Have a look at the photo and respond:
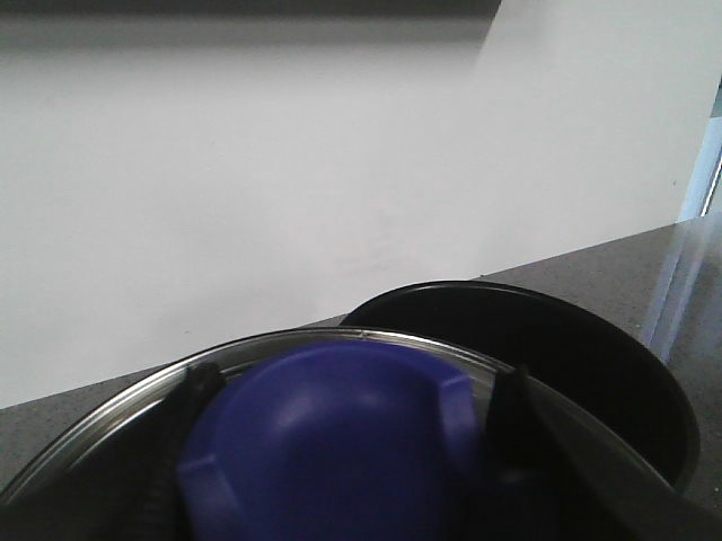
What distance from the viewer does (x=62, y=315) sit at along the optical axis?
16.48 inches

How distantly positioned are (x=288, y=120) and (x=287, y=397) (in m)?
0.367

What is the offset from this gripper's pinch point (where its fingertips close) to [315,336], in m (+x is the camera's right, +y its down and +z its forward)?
(-0.015, -0.004, 0.063)

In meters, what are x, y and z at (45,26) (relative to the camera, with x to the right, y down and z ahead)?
(-0.191, -0.134, 0.339)

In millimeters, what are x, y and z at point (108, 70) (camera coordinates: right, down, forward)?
(-165, -116, 365)

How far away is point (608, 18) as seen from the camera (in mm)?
560

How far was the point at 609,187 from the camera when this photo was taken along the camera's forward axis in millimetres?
672

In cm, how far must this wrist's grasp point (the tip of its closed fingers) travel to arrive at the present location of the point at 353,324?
18.2

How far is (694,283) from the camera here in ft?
2.081

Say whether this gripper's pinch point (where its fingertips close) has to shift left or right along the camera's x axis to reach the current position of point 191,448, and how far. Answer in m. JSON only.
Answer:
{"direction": "left", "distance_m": 0.026}

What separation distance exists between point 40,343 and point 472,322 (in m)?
0.318

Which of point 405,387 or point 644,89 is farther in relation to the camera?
point 644,89

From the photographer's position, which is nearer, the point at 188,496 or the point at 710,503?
the point at 188,496

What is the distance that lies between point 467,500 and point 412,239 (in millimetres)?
470

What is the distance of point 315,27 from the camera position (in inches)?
16.58

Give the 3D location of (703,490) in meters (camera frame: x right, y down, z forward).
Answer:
(0.236, 0.168, 0.387)

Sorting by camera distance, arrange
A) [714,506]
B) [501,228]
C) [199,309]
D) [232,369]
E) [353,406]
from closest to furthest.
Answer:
1. [353,406]
2. [232,369]
3. [714,506]
4. [199,309]
5. [501,228]

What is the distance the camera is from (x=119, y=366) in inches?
18.11

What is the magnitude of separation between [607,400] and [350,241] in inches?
10.81

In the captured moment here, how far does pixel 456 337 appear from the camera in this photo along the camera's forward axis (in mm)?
355

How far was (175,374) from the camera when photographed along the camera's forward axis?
16.5 centimetres

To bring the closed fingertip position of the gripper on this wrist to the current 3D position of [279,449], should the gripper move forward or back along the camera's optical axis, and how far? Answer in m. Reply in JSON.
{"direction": "back", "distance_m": 0.024}

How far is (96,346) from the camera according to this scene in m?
0.442

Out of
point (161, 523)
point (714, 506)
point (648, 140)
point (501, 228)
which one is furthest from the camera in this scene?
point (648, 140)

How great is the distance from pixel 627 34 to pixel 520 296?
399mm

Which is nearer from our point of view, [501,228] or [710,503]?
[710,503]

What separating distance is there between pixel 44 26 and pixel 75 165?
88 mm
